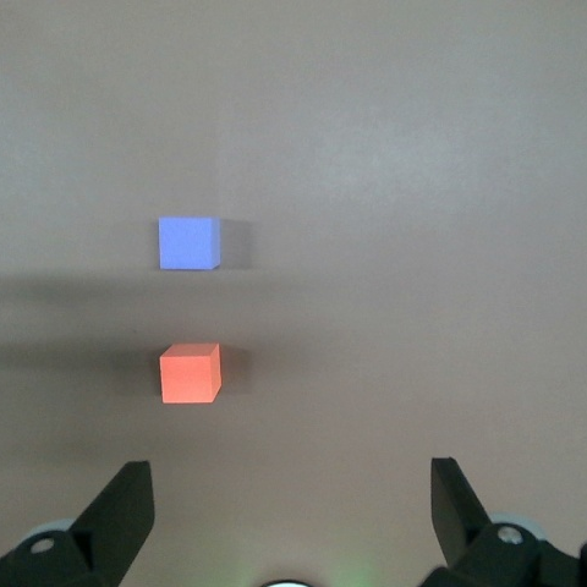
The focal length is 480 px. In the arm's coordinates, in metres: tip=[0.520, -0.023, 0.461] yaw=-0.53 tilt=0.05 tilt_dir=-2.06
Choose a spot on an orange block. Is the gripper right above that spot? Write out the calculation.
Orange block: at (188, 373)
Where the gripper would land: (311, 281)
Gap right in the image ~ -0.150 m
Gap up in the image ~ -0.102 m
Image right, in the arm's axes = (cos(yaw), sin(yaw)) = (cos(-0.53), sin(-0.53)) = (0.863, -0.506)
Image up, in the arm's axes = (-sin(yaw), cos(yaw)) = (0.506, 0.863)
Move = gap right * image right + gap up * image up = -0.150 * (0.863, -0.506) + (-0.102) * (0.506, 0.863) = (-0.181, -0.012) m
New position = tip + move = (0.520, -0.023) + (-0.181, -0.012) = (0.339, -0.035) m
Distance to move = sqrt((-0.181)**2 + (-0.012)**2) = 0.181 m
Lined up (within 0.02 m)? 0.181 >= 0.02, so no
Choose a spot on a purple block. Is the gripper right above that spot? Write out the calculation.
Purple block: at (188, 242)
Where the gripper would land: (311, 281)
Gap right in the image ~ -0.142 m
Gap up in the image ~ 0.057 m
Image right, in the arm's axes = (cos(yaw), sin(yaw)) = (cos(-0.53), sin(-0.53)) = (0.863, -0.506)
Image up, in the arm's axes = (-sin(yaw), cos(yaw)) = (0.506, 0.863)
Move = gap right * image right + gap up * image up = -0.142 * (0.863, -0.506) + 0.057 * (0.506, 0.863) = (-0.094, 0.121) m
New position = tip + move = (0.520, -0.023) + (-0.094, 0.121) = (0.426, 0.098) m
Distance to move = sqrt((-0.094)**2 + 0.121**2) = 0.153 m
Lined up (within 0.02 m)? 0.153 >= 0.02, so no
